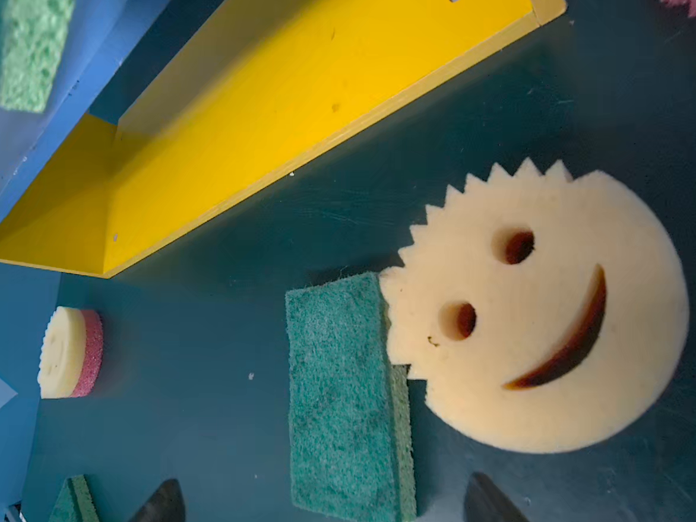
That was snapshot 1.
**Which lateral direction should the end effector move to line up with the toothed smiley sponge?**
right

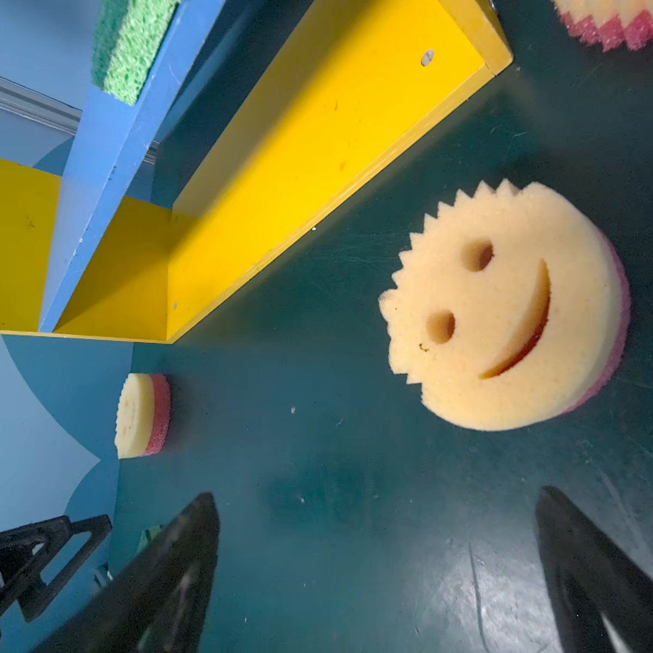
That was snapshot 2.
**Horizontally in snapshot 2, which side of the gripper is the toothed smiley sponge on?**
right

